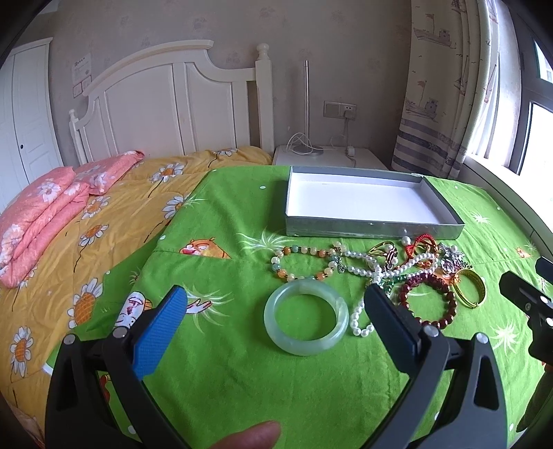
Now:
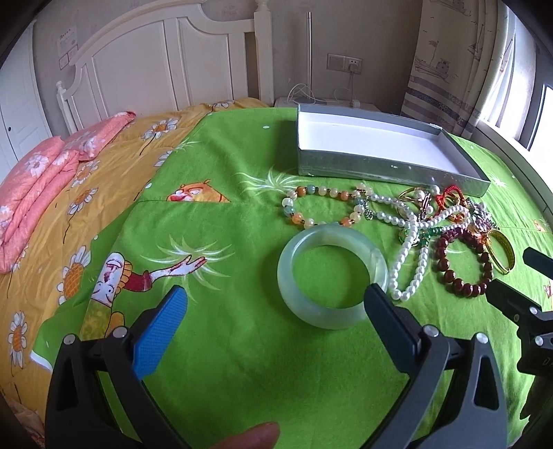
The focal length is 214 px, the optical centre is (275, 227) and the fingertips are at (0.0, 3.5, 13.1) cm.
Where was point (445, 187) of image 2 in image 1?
[417, 237]
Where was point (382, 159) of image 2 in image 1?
[357, 220]
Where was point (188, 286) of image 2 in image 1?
[198, 321]
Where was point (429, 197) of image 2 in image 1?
[394, 250]
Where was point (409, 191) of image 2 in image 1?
[380, 244]
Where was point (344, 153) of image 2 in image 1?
[324, 218]
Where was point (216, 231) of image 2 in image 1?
[219, 282]
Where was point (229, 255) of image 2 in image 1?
[229, 300]
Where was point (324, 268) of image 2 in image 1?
[301, 311]
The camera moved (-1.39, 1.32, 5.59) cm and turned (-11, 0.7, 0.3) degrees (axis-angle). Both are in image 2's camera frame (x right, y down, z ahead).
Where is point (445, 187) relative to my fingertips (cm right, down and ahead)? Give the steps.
Same point in image 1: (417, 237)
Lens distortion: too large to triangulate
Depth by eye ~ 20.8 cm
Right of the camera ~ 22.0 cm
Down from the camera ~ -5.2 cm
Offset = (right, down, depth) - fingertips = (22.0, -5.2, 20.8) - (0.0, 3.5, 13.1) = (22.0, -8.7, 7.7) cm
Between the fingers? no
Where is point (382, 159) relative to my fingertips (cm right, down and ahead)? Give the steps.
Same point in image 1: (357, 220)
Lens distortion: too large to triangulate
Depth by eye ~ 19.9 cm
Right of the camera ~ 11.3 cm
Down from the camera ~ -7.3 cm
Offset = (right, down, depth) - fingertips = (11.3, -7.3, 19.9) - (0.0, 3.5, 13.1) = (11.3, -10.8, 6.8) cm
Between the fingers? no
